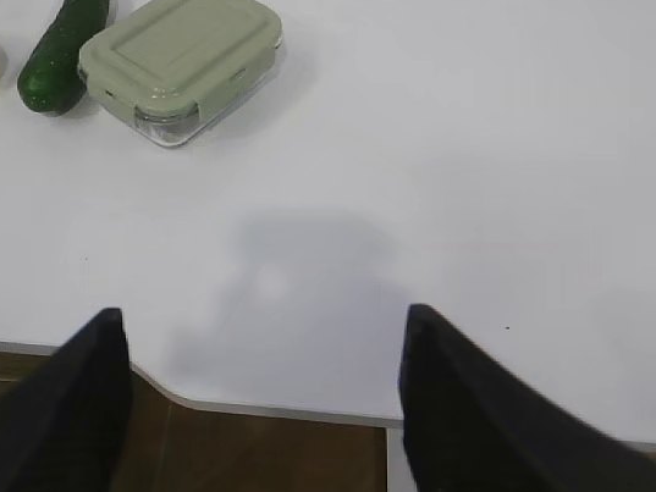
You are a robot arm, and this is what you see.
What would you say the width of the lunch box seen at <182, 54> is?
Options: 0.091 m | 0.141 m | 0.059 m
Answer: 0.141 m
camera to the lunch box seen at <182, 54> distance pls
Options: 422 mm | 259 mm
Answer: 422 mm
